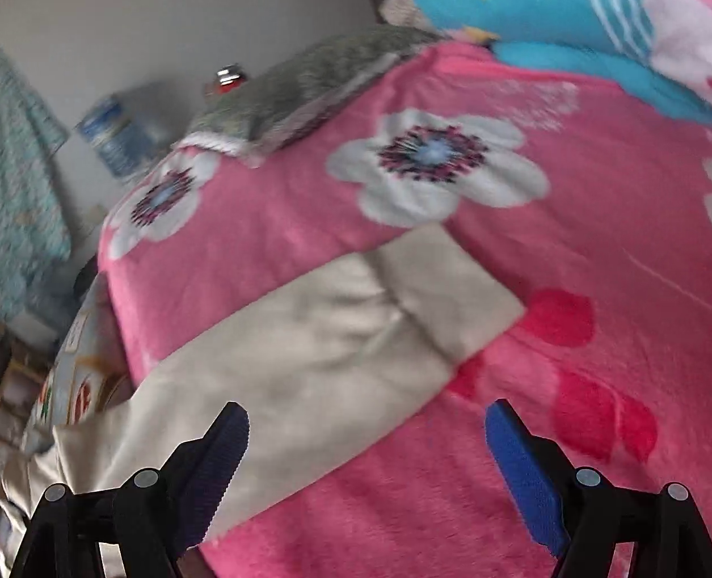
1. What's the range from the camera to the cream sleeve at (x=336, y=341)? Report lengths in cm.
That's 23.8 cm.
2. how much farther is pixel (x=412, y=102) compared to the pink blanket at (x=557, y=341)
Report lengths in cm.
27.5 cm more distance.
3. nearer the camera? pixel (x=324, y=334) or pixel (x=292, y=119)
Pixel (x=324, y=334) is in front.
4. Nearer to camera: pixel (x=349, y=131), or pixel (x=471, y=469)?
Going with pixel (x=471, y=469).
